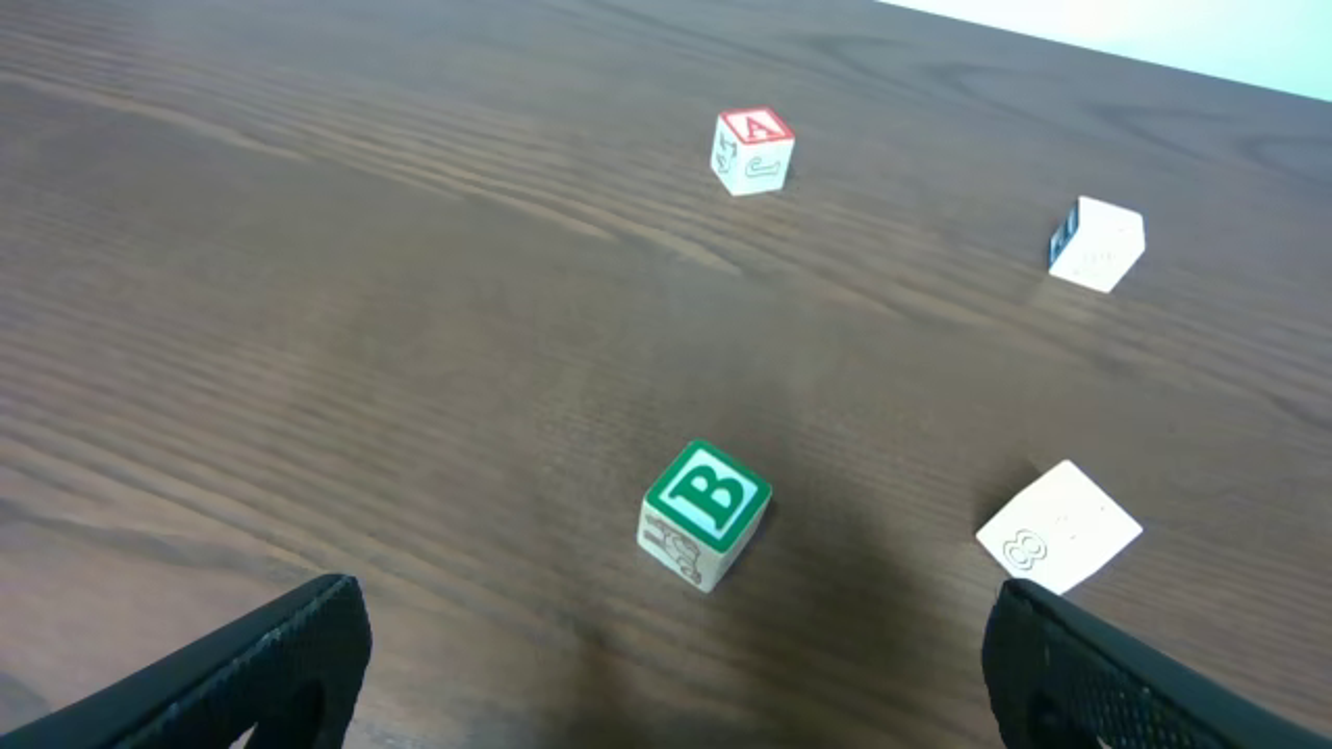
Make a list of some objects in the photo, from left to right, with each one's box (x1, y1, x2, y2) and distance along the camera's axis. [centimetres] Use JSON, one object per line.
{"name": "white block", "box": [637, 441, 772, 593], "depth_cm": 20.1}
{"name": "white block", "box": [712, 108, 793, 196], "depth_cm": 32.9}
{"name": "white block", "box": [976, 460, 1143, 595], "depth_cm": 21.0}
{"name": "white block", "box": [1049, 196, 1145, 293], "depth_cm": 31.5}

